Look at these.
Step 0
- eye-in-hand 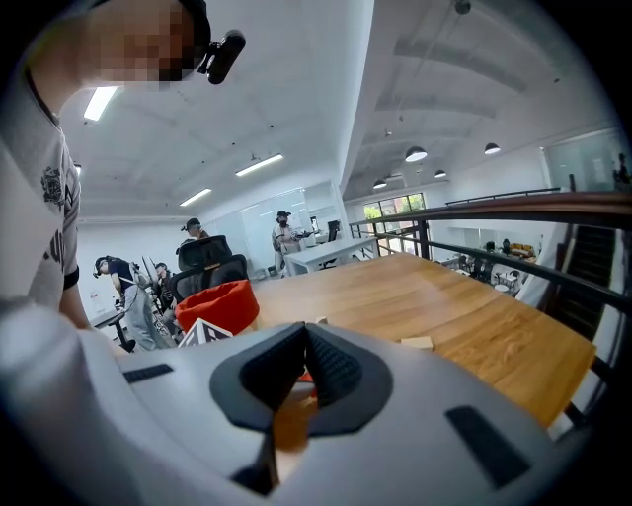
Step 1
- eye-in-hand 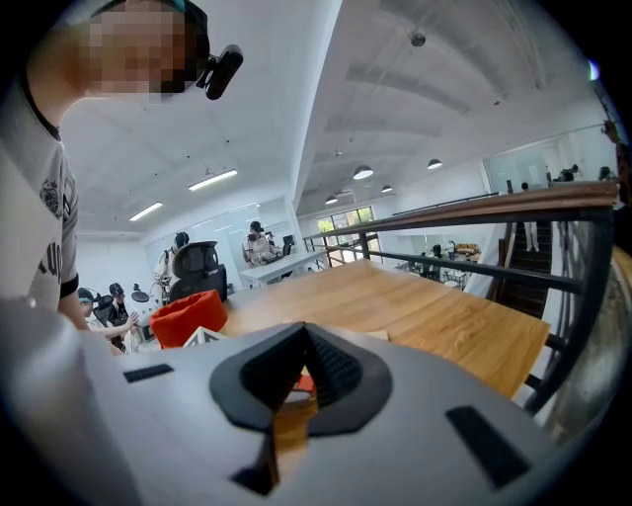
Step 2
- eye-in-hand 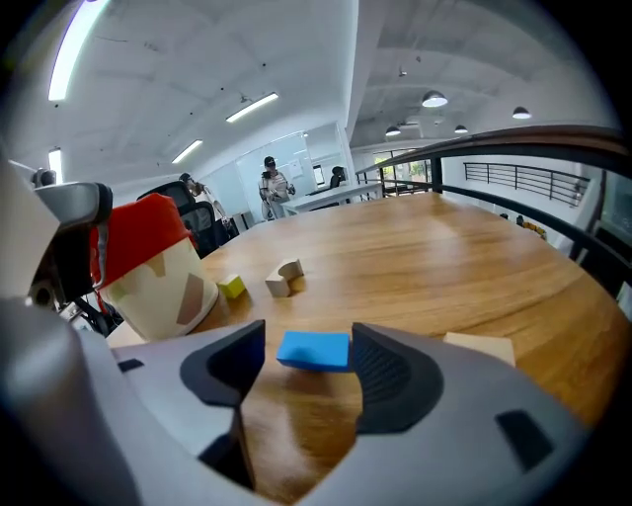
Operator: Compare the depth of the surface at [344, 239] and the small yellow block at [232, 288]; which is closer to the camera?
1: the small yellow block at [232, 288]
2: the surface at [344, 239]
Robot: 1: the small yellow block at [232, 288]
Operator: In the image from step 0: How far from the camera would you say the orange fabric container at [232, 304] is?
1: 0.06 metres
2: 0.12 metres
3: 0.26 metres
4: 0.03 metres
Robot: 3: 0.26 metres
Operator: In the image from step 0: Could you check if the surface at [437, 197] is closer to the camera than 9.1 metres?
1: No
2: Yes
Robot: 2: Yes
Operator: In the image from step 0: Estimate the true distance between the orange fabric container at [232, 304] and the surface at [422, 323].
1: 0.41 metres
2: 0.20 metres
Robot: 1: 0.41 metres
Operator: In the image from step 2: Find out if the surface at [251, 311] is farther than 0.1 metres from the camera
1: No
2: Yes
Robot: 2: Yes
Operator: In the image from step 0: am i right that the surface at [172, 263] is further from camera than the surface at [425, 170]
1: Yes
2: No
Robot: 2: No
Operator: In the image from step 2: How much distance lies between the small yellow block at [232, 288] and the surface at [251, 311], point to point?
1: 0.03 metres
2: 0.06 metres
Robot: 2: 0.06 metres
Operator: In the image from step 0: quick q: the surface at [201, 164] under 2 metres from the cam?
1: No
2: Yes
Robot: 1: No
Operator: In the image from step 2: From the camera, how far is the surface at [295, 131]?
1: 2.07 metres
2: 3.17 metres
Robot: 2: 3.17 metres
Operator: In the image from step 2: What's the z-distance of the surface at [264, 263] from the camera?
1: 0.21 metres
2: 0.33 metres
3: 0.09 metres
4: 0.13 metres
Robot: 2: 0.33 metres
